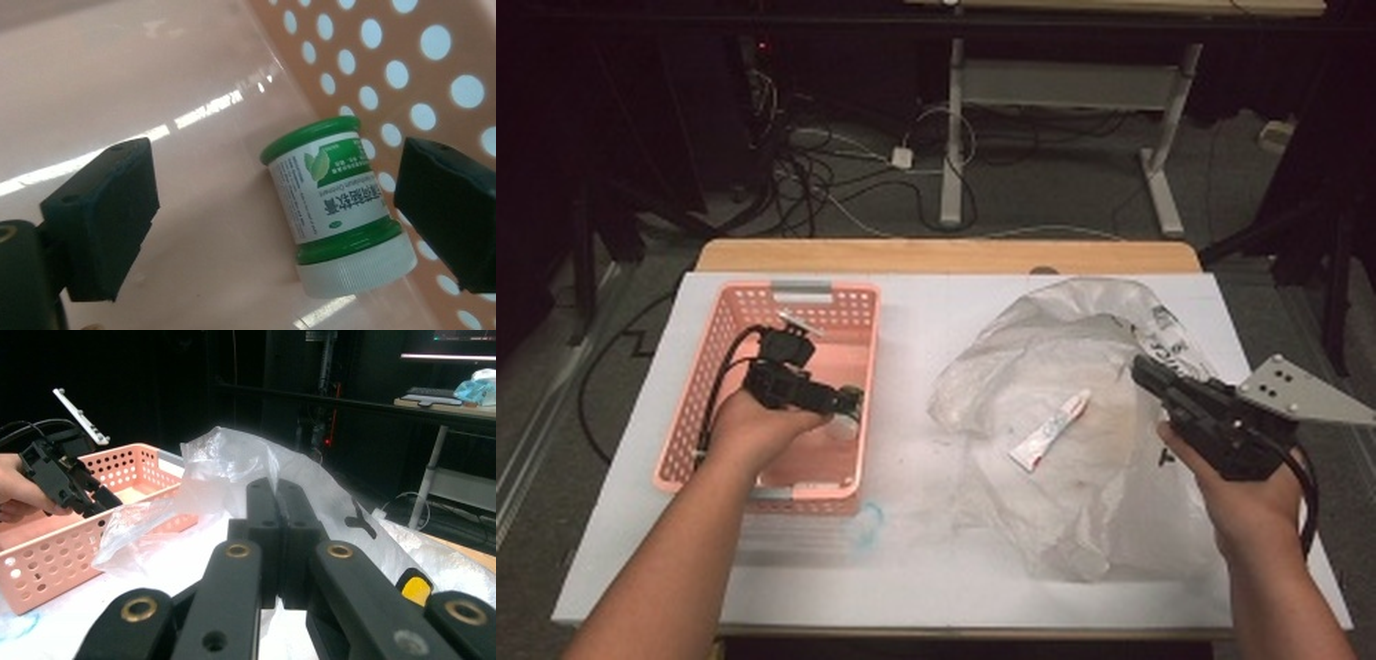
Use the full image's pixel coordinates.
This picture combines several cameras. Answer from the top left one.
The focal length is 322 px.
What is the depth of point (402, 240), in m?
0.10
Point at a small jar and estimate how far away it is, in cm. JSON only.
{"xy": [339, 205], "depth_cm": 10.2}
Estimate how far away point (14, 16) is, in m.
0.13
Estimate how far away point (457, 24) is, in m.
0.08
